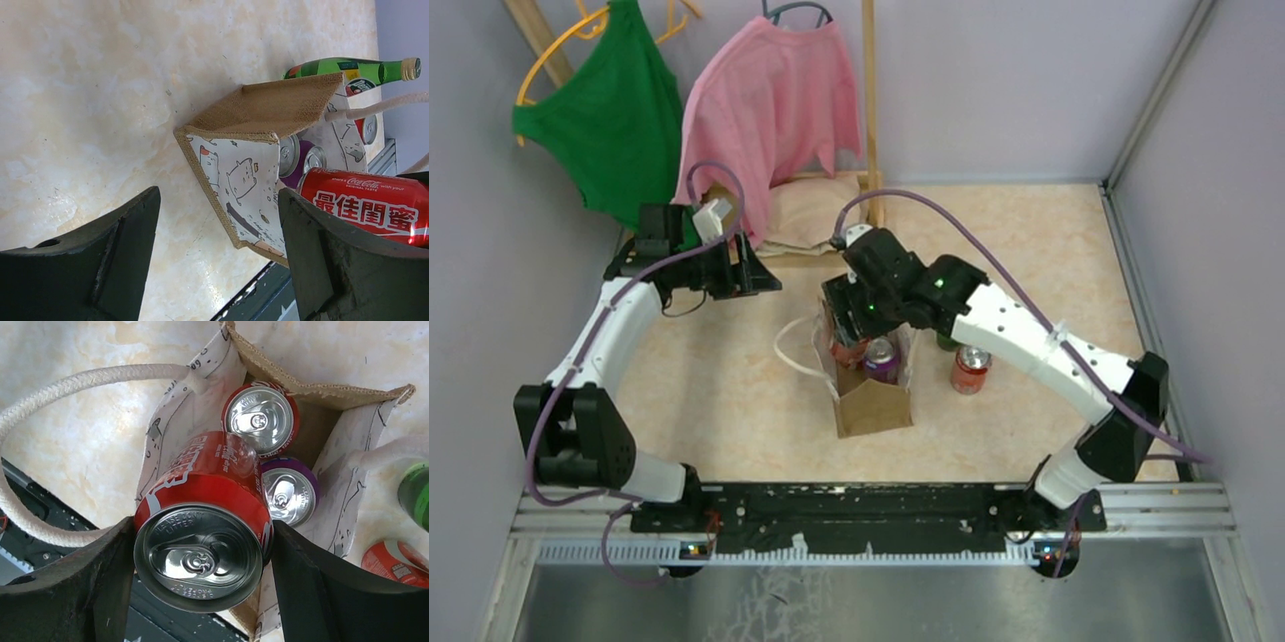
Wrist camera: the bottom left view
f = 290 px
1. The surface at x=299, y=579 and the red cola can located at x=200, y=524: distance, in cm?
4.0
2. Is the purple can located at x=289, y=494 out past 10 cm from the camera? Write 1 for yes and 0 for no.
1
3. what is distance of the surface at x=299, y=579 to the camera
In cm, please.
9.8
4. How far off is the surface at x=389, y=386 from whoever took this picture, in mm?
309
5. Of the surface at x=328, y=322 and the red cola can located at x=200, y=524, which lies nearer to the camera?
red cola can located at x=200, y=524
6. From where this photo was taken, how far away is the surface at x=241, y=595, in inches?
4.8
